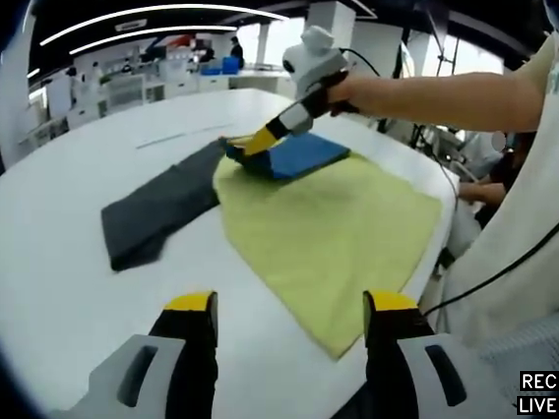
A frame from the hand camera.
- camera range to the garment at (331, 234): 25.2 cm.
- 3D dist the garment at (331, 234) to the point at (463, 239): 74.1 cm.
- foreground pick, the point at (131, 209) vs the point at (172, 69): The point at (131, 209).
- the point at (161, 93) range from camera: 184.6 cm.
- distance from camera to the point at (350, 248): 23.7 cm.
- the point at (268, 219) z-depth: 26.2 cm.
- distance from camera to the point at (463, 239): 58.3 cm.
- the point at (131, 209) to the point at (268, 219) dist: 20.1 cm.
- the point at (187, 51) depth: 415.6 cm.
